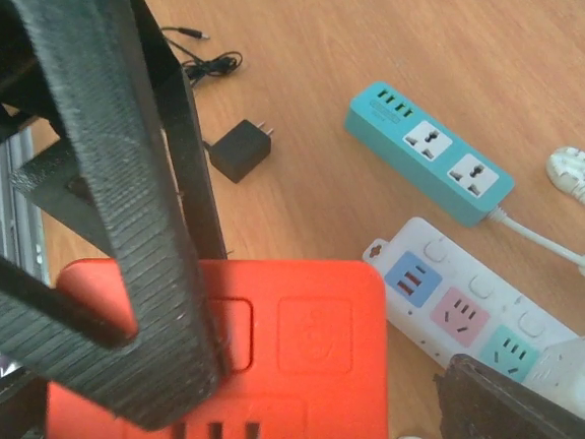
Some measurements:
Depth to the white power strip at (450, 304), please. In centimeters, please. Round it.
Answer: 30 centimetres
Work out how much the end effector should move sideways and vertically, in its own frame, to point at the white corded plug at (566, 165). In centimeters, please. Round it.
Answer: 27 centimetres right, 3 centimetres down
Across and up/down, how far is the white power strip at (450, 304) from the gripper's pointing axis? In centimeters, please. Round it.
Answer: 14 centimetres right, 11 centimetres down
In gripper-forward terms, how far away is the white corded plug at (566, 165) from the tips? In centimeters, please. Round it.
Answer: 28 centimetres
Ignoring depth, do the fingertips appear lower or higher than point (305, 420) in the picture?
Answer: higher
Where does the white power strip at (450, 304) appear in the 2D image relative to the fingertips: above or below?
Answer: above
